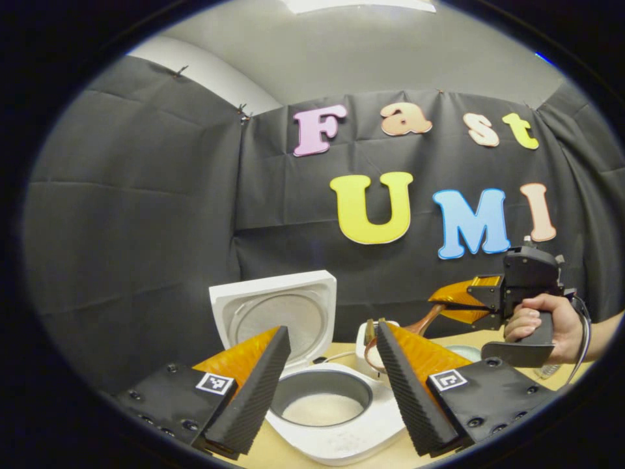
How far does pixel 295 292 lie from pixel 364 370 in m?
0.353

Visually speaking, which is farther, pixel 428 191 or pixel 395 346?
pixel 428 191

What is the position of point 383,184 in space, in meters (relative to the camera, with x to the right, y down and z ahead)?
(0.301, -0.245, 0.832)

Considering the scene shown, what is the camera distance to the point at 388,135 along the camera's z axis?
0.825 meters

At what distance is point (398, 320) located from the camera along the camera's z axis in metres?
0.771

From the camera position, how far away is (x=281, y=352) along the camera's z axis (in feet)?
0.394

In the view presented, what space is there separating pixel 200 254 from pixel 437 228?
100.4 centimetres

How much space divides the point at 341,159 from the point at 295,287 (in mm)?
748

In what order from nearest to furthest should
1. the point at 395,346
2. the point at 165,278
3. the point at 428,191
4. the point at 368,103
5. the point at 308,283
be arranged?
the point at 395,346 < the point at 308,283 < the point at 165,278 < the point at 428,191 < the point at 368,103

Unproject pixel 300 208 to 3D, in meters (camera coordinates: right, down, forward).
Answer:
(-0.056, -0.137, 0.942)

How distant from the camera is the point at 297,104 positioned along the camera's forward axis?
1017 millimetres

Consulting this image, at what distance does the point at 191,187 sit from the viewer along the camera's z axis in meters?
0.790

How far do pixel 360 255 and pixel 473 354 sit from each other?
653 millimetres

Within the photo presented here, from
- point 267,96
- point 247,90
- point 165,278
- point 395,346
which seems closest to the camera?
point 395,346

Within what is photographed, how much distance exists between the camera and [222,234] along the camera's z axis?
93.1 cm

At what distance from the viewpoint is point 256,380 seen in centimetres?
7.5

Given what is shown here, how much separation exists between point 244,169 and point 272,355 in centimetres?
112.4

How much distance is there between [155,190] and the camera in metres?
0.627

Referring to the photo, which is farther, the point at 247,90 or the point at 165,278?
the point at 247,90

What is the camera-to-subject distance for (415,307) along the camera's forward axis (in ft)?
2.463

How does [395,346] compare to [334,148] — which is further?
[334,148]

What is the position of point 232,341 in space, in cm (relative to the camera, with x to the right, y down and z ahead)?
(-15.0, 22.0, 31.3)

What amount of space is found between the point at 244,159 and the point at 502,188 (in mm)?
1330
